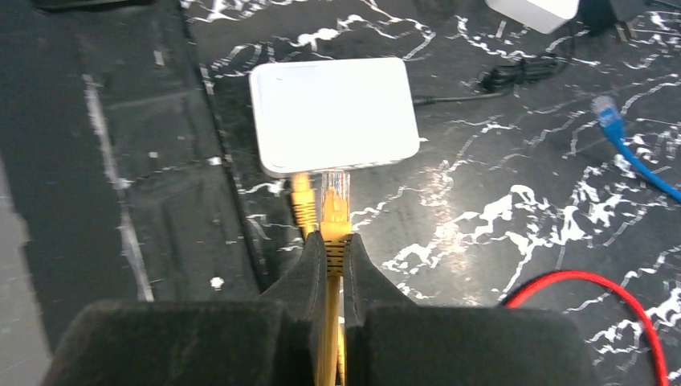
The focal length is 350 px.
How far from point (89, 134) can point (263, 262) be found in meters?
0.13

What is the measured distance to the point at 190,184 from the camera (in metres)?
0.22

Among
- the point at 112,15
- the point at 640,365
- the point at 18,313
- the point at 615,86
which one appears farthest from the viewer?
the point at 615,86

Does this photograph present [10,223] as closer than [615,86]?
Yes

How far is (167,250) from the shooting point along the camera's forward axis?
0.21 meters

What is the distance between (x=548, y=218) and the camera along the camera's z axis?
27.7 cm

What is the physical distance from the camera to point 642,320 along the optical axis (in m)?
0.28

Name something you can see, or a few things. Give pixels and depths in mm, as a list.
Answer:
- yellow plug [336,201]: 145 mm
- switch [333,112]: 222 mm

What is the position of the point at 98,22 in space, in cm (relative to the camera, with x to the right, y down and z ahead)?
(-15.4, -11.1, 21.9)

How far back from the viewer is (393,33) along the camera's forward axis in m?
0.26

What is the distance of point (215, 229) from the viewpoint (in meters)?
0.22

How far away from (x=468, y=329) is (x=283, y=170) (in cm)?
18.7

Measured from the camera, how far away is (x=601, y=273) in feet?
0.93

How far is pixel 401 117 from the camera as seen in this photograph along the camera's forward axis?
232 mm

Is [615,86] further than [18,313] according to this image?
Yes

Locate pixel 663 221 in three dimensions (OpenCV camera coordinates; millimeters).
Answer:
(284, 22, 304)

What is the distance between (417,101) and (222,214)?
16.1 cm

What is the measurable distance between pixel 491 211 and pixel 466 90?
9.6 centimetres
